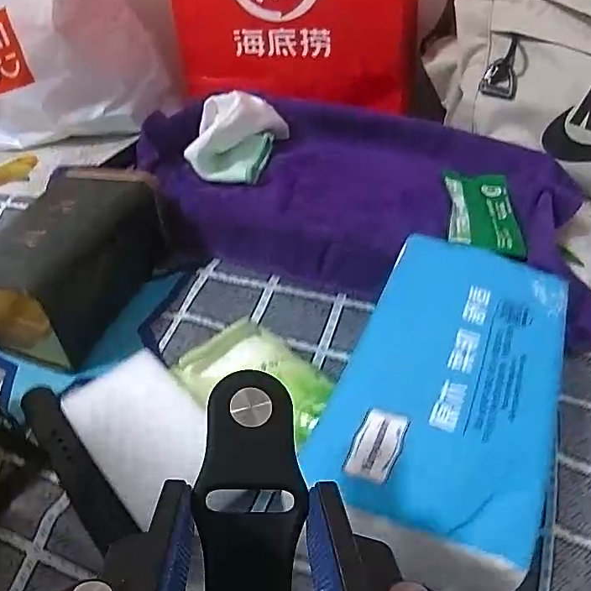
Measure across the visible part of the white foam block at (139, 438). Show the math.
True size ≈ 4.9 cm
Edge pixels: (98, 466), (195, 402)
Size in pixels = √((195 − 98)² + (466 − 402)²) = 116 px
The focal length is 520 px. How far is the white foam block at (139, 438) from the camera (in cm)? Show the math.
Distance = focal length × true size / size in pixels = 520 × 4.9 / 116 = 22.0 cm
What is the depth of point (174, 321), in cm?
29.8
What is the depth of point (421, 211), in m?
0.348
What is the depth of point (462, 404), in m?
0.173
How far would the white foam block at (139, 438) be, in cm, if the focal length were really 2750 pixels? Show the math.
Distance = focal length × true size / size in pixels = 2750 × 4.9 / 116 = 116.2 cm
